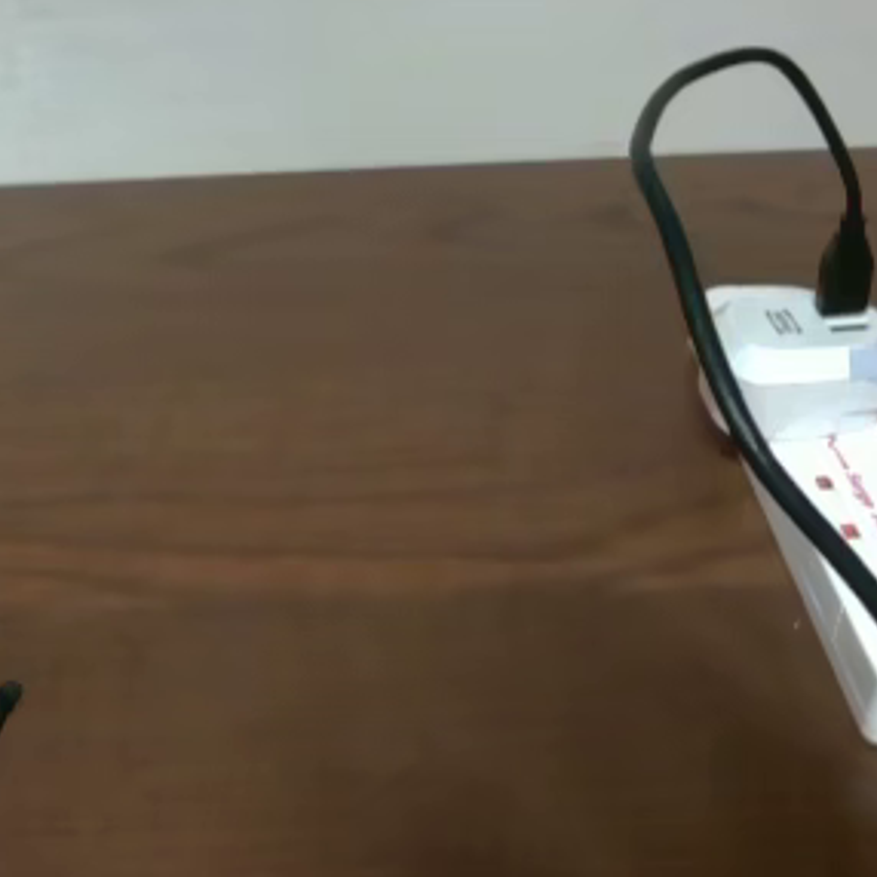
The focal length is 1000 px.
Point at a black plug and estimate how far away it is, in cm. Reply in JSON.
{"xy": [847, 271], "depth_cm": 34.0}
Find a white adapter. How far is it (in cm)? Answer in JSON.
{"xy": [826, 366], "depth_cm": 32.5}
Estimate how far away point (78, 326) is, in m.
0.478
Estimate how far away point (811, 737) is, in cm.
27.1
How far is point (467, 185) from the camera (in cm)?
59.2
